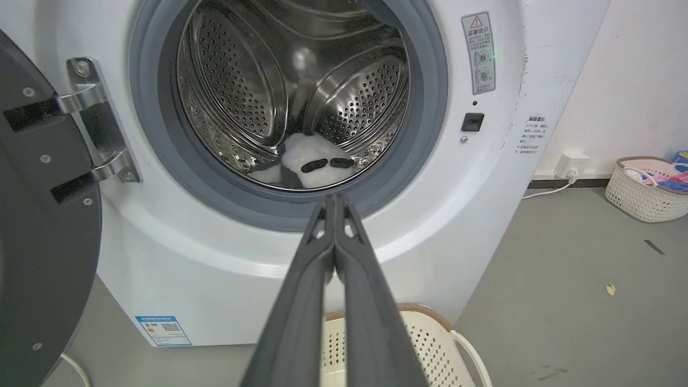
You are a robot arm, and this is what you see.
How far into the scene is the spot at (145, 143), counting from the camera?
297mm.

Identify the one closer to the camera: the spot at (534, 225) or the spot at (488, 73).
The spot at (488, 73).

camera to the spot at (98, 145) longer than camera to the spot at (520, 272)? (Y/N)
N.

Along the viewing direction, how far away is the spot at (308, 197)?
438mm.

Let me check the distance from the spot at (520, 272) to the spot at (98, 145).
920mm.

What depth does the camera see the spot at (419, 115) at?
312mm.

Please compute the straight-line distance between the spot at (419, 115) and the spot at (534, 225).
816mm.

